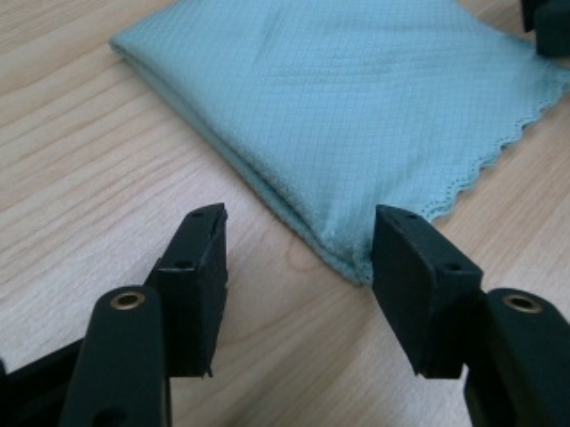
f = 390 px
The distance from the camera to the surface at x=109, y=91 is 13.4 cm.
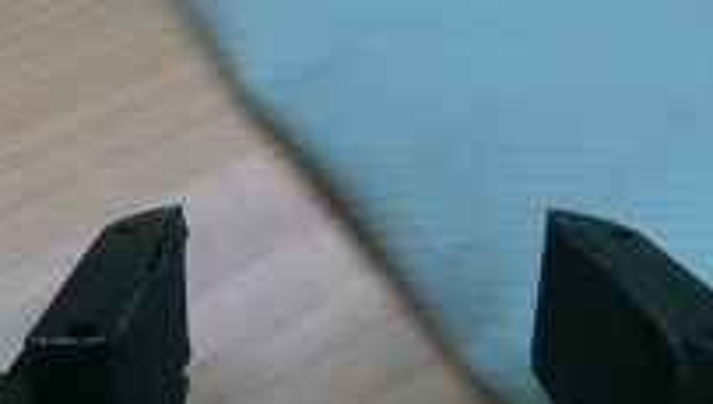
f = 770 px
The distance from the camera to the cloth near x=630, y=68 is 15.8 cm.
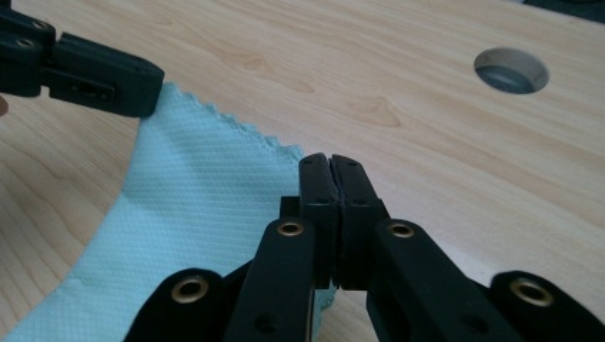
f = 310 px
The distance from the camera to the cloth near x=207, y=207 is 13.6 cm.
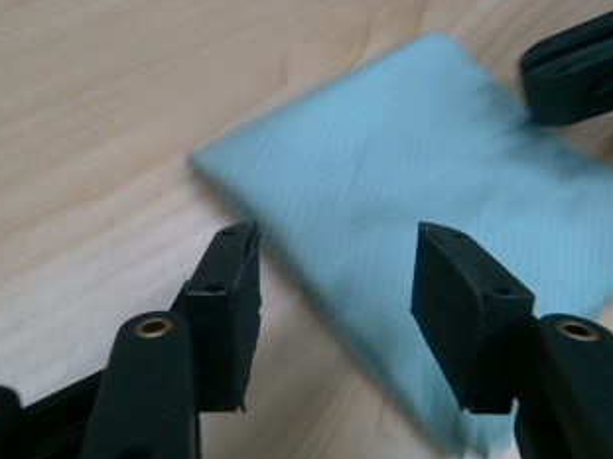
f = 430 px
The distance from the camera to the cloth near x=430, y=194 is 14.9 cm.
